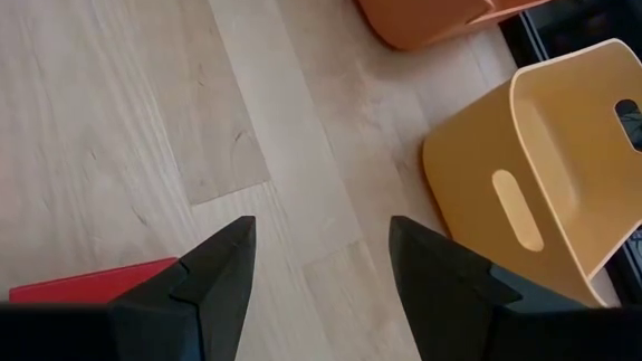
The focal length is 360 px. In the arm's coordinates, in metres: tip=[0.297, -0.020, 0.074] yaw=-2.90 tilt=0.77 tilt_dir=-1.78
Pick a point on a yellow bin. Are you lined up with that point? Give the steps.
Yellow bin: at (520, 140)
Spot straight below the gripper: (242, 251)
Offset right in the picture: about 0.123 m
Offset up in the picture: about 0.054 m
Picture right, in the arm's axes = (cos(yaw), sin(yaw)) = (cos(-2.90), sin(-2.90)) = (-0.971, -0.239)
Picture up, in the arm's axes = (-sin(yaw), cos(yaw)) = (0.239, -0.971)
Move = offset right * picture right + offset up * picture up = 0.123 * (-0.971, -0.239) + 0.054 * (0.239, -0.971) = (-0.107, -0.082) m
Target = tip + move = (0.297, -0.020) + (-0.107, -0.082) = (0.190, -0.102) m
Distance to move = sqrt((-0.107)^2 + (-0.082)^2) = 0.135 m
Lined up (within 0.02 m)? 0.135 >= 0.02, so no
